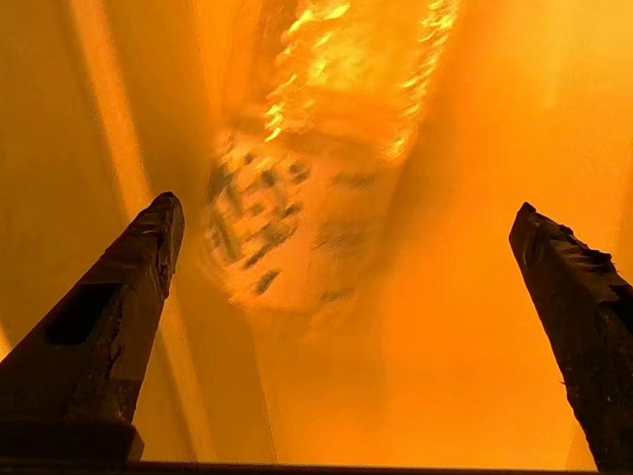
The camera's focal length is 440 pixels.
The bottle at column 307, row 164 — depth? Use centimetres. approximately 14.1 centimetres
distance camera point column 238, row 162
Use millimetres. approximately 146 millimetres
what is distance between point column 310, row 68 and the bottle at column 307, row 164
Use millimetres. approximately 32 millimetres
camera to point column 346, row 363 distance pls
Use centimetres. approximately 24.4 centimetres
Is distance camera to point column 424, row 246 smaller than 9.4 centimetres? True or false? false
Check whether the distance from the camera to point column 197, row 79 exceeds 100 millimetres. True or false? true
